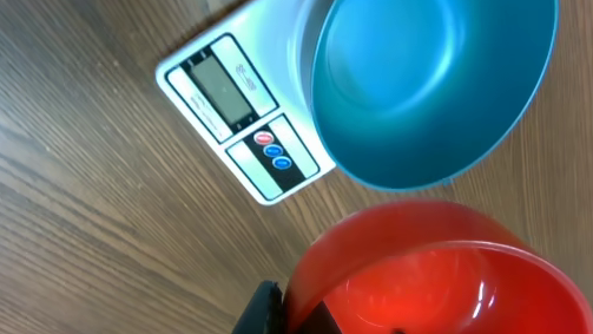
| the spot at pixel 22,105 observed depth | 25.2 centimetres |
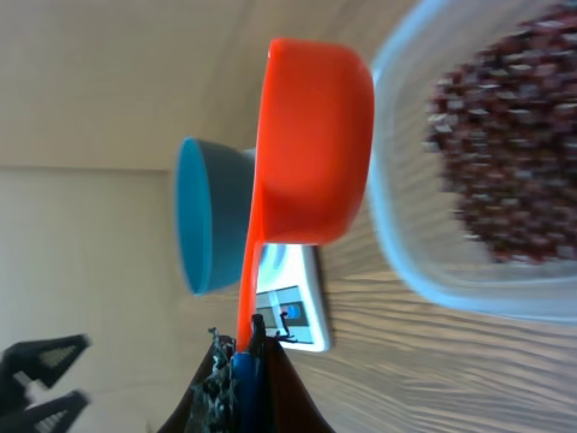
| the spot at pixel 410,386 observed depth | 27.4 centimetres |
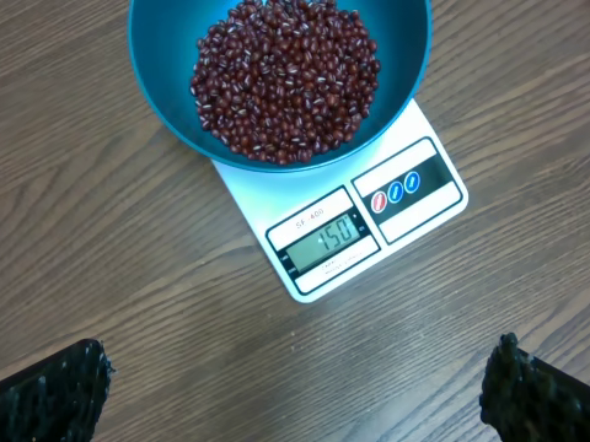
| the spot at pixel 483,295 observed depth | 30.3 centimetres |
